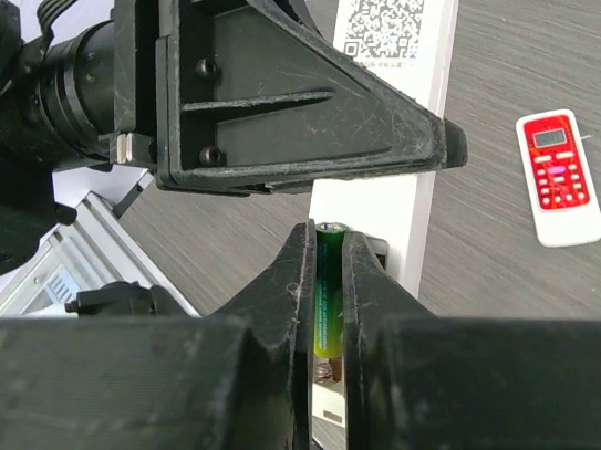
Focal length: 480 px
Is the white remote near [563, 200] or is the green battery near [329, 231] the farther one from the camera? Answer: white remote
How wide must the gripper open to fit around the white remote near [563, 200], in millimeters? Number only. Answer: 52
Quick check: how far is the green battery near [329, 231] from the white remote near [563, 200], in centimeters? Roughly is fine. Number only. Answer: 35
